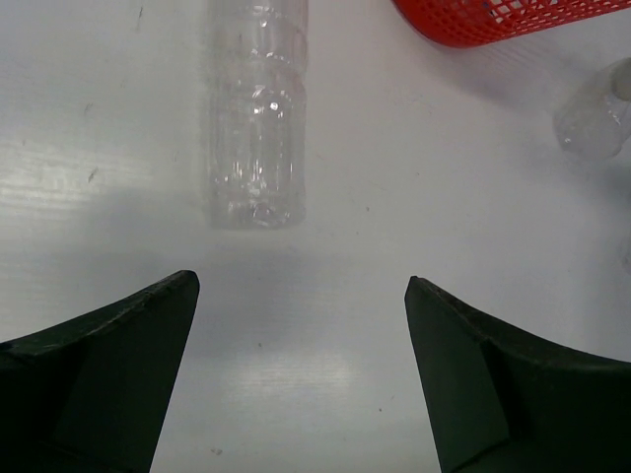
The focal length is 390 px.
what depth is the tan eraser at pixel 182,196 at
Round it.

I can't tell, because I don't see any tan eraser.

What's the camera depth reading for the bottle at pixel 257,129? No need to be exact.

282 mm from the camera.

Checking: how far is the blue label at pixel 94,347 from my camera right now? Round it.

This image doesn't seem to have a blue label in it.

